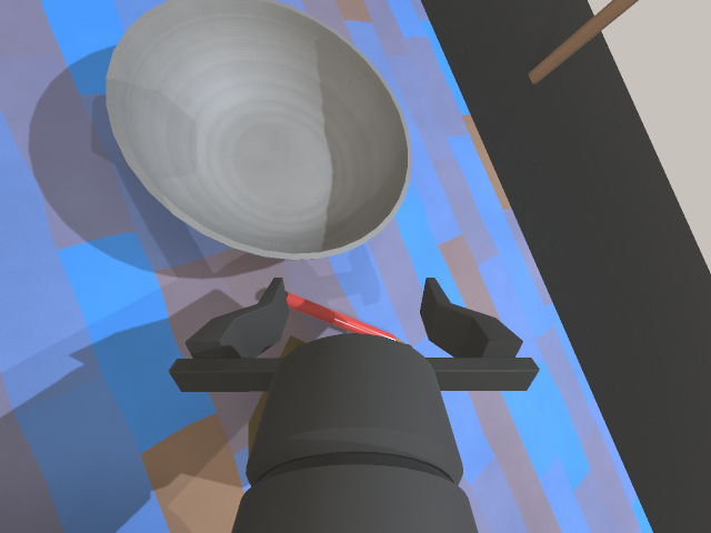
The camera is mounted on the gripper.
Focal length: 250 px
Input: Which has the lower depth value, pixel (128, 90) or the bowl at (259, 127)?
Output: Looking at pixel (128, 90) and the bowl at (259, 127), the camera sits closer to pixel (128, 90).
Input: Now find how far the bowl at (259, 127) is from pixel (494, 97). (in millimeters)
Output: The segment joining pixel (494, 97) and the bowl at (259, 127) has a length of 2343 mm.
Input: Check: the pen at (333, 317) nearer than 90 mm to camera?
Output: no
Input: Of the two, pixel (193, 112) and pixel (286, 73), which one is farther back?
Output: As for pixel (193, 112) and pixel (286, 73), the farther away is pixel (286, 73).
